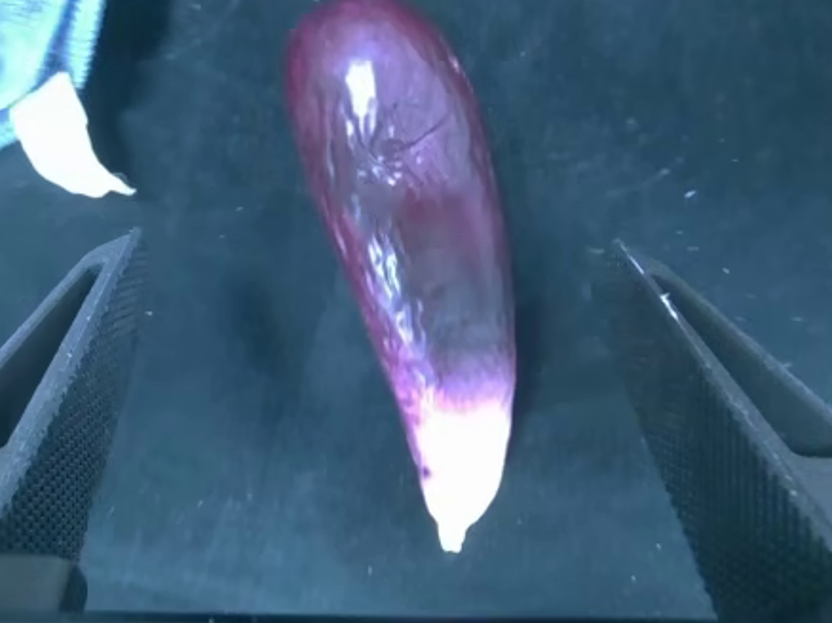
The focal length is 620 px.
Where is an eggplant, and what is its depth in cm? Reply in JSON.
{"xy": [382, 109], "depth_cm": 12.8}
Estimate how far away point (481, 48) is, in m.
0.16
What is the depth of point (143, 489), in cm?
20.5
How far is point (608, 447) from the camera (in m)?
0.20
